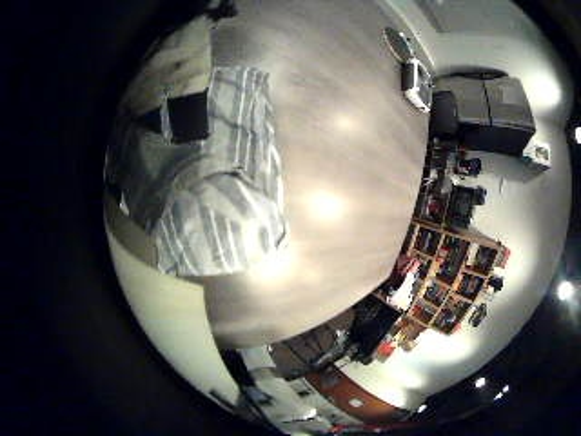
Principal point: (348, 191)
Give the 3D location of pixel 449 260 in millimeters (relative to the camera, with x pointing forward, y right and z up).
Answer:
(1518, 1430, -972)

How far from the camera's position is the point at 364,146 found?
0.275 m

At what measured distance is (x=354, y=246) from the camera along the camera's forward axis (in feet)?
1.035

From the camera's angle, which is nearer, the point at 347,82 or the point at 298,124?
the point at 298,124

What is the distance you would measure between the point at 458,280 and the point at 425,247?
655mm

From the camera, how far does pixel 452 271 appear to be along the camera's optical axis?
1.453 metres

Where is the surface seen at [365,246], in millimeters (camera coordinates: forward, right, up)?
(347, 46, -144)

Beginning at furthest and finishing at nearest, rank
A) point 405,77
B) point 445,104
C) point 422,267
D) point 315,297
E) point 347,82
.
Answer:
1. point 422,267
2. point 445,104
3. point 405,77
4. point 315,297
5. point 347,82

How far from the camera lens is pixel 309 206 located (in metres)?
0.217

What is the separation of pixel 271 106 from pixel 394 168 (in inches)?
12.96

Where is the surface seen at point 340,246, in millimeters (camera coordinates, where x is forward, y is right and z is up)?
(282, -17, -117)

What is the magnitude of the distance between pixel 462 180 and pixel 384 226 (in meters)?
1.721

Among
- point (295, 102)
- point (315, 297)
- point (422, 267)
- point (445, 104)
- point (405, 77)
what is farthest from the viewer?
point (422, 267)

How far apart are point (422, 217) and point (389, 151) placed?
1.786 meters

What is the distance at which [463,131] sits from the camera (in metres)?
1.320

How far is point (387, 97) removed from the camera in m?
0.302

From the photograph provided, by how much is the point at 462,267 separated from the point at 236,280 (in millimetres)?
2105

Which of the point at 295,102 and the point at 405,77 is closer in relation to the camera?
the point at 295,102

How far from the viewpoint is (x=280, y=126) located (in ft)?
0.535

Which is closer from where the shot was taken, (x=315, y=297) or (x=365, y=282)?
(x=315, y=297)

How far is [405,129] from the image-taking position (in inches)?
15.18

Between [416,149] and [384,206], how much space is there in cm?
26.9

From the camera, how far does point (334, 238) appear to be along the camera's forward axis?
0.877 feet
